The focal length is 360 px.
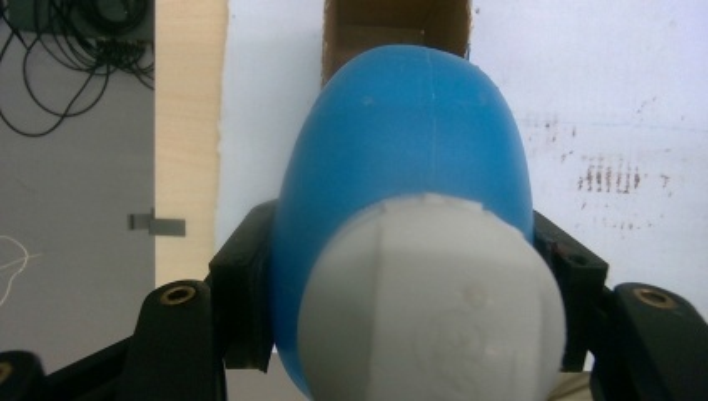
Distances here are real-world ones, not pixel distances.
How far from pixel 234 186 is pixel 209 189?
0.118ft

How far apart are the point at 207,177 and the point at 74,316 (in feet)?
3.110

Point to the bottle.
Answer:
(401, 159)

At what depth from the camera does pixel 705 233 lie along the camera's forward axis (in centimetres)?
43.0

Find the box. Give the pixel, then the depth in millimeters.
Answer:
(393, 34), 393 millimeters

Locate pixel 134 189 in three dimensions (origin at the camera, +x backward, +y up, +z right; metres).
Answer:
(-0.997, 0.030, -0.606)

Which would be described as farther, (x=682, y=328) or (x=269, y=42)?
(x=269, y=42)

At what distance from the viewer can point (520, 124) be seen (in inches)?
16.36

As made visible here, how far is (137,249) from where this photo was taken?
101.4 centimetres

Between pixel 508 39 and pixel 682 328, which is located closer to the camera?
pixel 682 328

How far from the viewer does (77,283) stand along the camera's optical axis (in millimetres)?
1021

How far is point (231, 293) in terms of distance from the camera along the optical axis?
0.075 meters

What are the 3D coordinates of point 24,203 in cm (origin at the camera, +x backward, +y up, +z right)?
(-99.4, -0.7, -91.1)

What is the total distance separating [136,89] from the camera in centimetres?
96.3

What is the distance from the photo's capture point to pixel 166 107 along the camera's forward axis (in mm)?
414

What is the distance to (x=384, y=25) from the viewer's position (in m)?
0.387

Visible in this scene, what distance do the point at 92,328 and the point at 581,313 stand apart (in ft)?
4.255

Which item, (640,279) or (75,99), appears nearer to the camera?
(640,279)

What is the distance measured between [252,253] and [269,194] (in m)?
0.344
